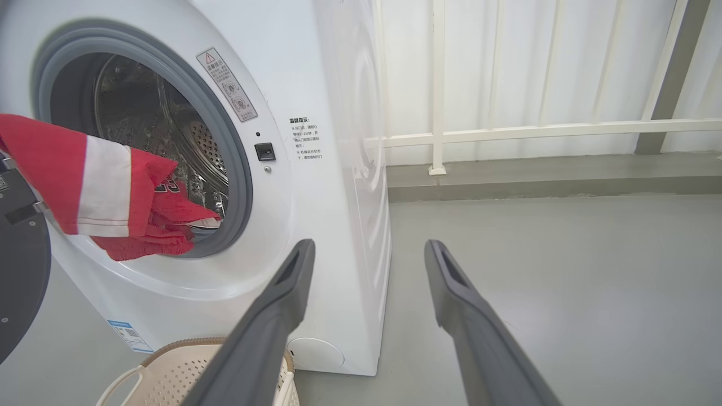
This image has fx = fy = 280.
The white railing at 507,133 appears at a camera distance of 1.133 m.
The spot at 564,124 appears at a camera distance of 1.098 m.
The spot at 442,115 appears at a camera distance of 1.119 m.
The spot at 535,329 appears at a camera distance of 0.608 m.
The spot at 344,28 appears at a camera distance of 0.340 m.
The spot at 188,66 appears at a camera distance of 0.309 m.
